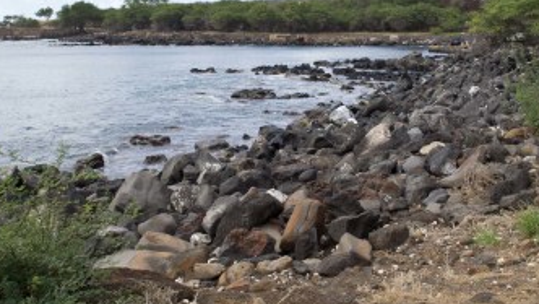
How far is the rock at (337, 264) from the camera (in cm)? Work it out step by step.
Edges: (317, 273), (353, 254)
Physical size: about 36.7 cm
Size in the image = sqrt((353 - 317)^2 + (273 - 254)^2) = 41 px
Focal length: about 730 px
Distance = focal length * physical size / size in the image = 730 * 36.7 / 41 = 653.4 cm
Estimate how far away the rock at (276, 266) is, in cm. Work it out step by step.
Edges: (255, 269), (292, 261)
Physical size: about 35.3 cm
Size in the image = sqrt((292 - 255)^2 + (269 - 261)^2) = 38 px
Distance = focal length * physical size / size in the image = 730 * 35.3 / 38 = 678.1 cm
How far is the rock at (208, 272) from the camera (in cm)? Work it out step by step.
Edges: (191, 272), (224, 270)
Physical size: about 30.7 cm
Size in the image = sqrt((224 - 191)^2 + (272 - 270)^2) = 33 px
Distance = focal length * physical size / size in the image = 730 * 30.7 / 33 = 679.1 cm
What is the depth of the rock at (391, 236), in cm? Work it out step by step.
Edges: (371, 245), (409, 228)
Physical size: about 40.5 cm
Size in the image = sqrt((409 - 371)^2 + (245 - 228)^2) = 42 px
Distance = focal length * physical size / size in the image = 730 * 40.5 / 42 = 703.9 cm
